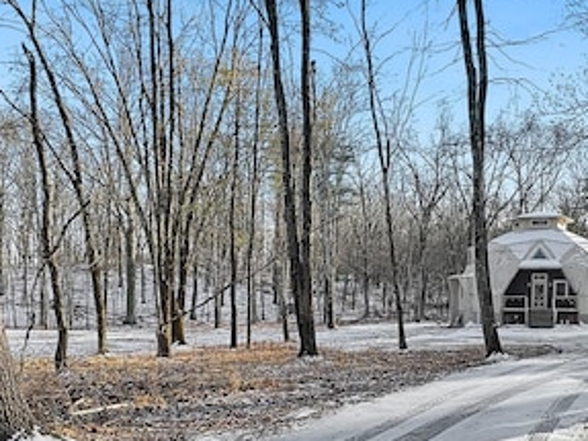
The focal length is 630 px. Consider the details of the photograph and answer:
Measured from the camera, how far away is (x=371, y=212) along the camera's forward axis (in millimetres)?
52880

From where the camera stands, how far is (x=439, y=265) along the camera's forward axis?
176 ft

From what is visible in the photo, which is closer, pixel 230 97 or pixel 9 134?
pixel 9 134

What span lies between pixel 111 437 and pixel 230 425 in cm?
114

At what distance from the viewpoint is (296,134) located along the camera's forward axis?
26.3 m

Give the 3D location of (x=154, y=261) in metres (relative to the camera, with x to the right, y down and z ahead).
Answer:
(-4.06, 1.33, 19.96)

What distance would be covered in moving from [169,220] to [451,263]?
3290 centimetres

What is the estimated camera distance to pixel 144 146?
1987 centimetres

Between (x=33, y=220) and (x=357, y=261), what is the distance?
23501mm

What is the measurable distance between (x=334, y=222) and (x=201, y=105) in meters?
20.7

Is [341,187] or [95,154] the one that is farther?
[341,187]

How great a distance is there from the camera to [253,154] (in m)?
25.8

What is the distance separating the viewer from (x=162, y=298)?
17884 mm

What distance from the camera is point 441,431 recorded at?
18.5 ft

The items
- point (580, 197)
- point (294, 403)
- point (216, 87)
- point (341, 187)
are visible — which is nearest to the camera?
point (294, 403)

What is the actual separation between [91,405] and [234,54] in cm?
1422

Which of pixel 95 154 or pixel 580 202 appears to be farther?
pixel 580 202

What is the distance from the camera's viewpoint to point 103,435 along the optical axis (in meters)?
6.25

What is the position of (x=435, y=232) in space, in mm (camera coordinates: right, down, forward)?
(12067, 1066, 52948)

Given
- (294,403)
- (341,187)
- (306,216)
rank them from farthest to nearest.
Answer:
1. (341,187)
2. (306,216)
3. (294,403)

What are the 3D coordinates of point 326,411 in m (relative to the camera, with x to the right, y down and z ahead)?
(0.38, 2.18, 7.04)

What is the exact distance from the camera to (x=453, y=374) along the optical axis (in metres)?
10.4

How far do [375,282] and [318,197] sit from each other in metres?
26.6
